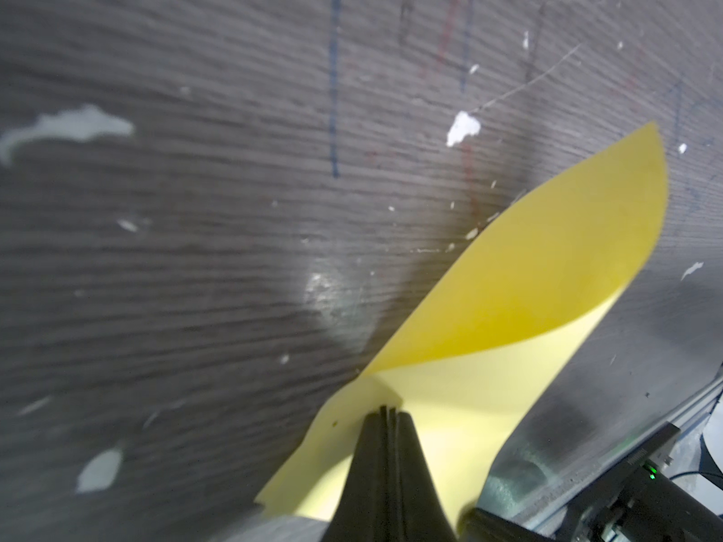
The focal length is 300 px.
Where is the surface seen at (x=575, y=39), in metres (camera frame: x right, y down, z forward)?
(0.057, -0.058, 0.076)

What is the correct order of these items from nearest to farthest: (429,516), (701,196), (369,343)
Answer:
(429,516) < (369,343) < (701,196)

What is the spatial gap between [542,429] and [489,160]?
0.147m

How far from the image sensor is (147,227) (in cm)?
5.1

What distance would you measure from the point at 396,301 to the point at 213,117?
0.179ft

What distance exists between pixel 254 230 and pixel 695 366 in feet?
1.393

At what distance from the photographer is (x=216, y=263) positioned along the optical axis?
58mm

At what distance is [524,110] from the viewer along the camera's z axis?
0.252 ft

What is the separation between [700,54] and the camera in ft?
0.344

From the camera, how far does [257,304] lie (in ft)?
0.210

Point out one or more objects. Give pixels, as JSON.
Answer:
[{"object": "curled yellow paper", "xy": [526, 282]}]

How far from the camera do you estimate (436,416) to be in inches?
4.00

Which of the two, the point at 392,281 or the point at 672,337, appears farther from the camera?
the point at 672,337

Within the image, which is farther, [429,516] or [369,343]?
[369,343]

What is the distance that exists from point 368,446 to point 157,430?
4.7 centimetres

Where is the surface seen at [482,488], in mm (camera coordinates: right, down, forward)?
(61, 102, 152)

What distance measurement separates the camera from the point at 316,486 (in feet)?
0.299

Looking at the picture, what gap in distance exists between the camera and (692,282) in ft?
0.621
